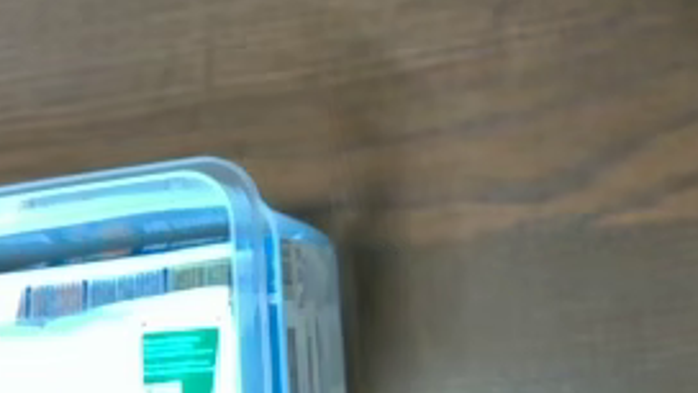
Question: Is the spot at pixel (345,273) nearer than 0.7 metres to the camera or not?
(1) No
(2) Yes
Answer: 2

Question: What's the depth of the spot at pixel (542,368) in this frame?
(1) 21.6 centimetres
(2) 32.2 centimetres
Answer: 2

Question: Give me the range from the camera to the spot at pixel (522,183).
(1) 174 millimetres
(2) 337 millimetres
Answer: 2

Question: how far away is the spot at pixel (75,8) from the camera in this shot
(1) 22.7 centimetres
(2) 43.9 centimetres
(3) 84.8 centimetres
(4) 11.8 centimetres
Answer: 2

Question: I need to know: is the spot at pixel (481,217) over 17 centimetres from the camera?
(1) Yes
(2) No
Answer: 1

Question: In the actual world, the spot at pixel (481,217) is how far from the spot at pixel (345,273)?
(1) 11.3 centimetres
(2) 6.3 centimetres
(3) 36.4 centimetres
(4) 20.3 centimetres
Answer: 2

